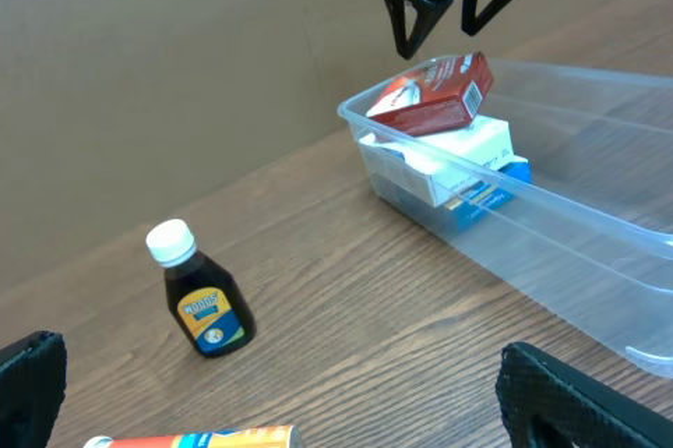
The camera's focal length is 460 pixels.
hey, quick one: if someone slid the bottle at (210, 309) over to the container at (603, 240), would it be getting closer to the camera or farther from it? closer
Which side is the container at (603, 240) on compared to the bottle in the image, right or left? right
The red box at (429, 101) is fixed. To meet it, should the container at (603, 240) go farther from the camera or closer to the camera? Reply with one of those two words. farther
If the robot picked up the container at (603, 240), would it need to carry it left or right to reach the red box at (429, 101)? left
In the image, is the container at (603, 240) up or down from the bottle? up
